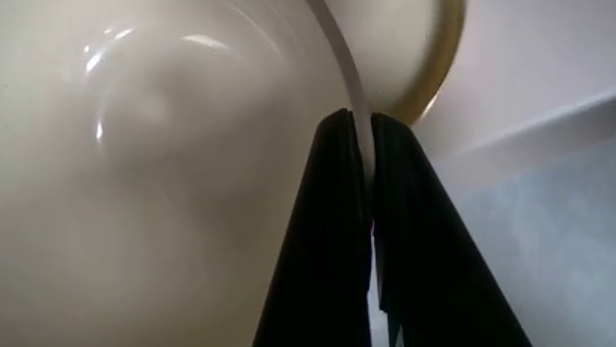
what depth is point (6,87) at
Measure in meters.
0.163 m.
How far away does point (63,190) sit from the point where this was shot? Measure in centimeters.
17.9 cm.
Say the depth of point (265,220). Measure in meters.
0.179 m.
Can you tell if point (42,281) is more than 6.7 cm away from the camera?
Yes.
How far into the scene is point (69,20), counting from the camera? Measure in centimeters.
16.2 cm.
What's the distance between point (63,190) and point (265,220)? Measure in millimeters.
72 mm.
